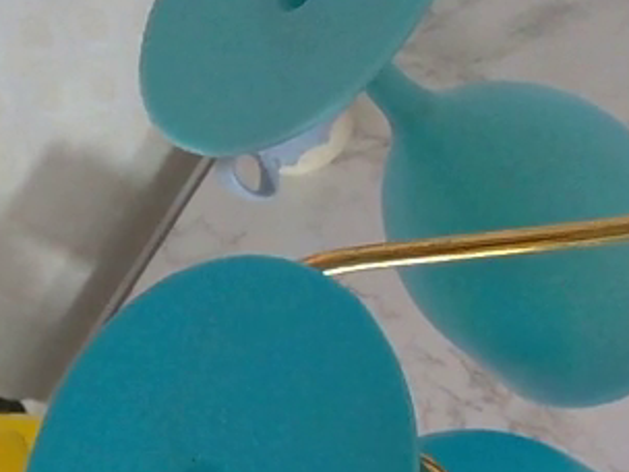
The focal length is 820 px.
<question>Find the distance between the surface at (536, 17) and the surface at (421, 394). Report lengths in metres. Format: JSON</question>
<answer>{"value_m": 0.270}</answer>
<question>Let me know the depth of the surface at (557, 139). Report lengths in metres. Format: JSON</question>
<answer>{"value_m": 0.208}</answer>
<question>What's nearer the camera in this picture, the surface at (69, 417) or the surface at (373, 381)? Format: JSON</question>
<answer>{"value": "surface at (373, 381)"}</answer>
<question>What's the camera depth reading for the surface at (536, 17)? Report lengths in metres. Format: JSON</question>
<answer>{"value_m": 0.573}</answer>
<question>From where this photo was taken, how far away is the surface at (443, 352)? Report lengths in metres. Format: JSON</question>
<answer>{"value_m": 0.493}</answer>
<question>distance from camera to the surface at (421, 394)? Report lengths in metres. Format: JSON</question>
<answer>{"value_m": 0.489}</answer>
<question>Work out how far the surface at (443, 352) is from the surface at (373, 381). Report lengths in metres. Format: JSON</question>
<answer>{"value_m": 0.395}</answer>
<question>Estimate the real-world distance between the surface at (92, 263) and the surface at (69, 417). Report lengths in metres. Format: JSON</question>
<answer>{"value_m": 0.613}</answer>
